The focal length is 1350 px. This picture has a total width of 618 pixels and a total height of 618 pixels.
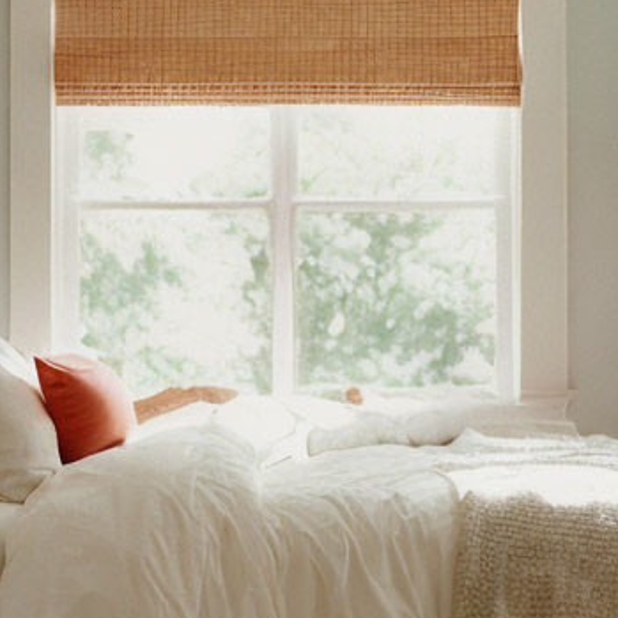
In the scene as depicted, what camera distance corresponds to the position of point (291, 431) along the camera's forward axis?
3.93 meters

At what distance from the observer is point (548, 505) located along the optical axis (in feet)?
9.59

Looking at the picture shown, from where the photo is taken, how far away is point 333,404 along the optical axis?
14.0 feet

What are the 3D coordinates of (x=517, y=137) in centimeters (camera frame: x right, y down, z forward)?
(72, -59, 463)

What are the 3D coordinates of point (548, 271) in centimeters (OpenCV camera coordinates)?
(81, -13, 459)

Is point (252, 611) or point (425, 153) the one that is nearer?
point (252, 611)

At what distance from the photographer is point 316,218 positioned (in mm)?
4658

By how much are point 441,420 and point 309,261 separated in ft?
3.18

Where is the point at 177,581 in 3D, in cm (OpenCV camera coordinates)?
(-26, 55, 271)

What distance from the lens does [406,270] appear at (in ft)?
15.4

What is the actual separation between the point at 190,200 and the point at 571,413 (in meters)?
1.49

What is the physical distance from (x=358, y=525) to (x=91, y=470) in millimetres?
600

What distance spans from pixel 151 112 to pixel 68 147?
12.2 inches

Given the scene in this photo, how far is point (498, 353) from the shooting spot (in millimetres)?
4697

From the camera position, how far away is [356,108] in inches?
183

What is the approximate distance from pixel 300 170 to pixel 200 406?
96 cm

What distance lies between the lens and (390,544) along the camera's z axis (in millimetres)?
2871

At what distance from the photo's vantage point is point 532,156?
4.58m

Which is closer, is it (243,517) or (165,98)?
(243,517)

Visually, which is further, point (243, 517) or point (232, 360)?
point (232, 360)

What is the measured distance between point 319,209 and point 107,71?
0.86m
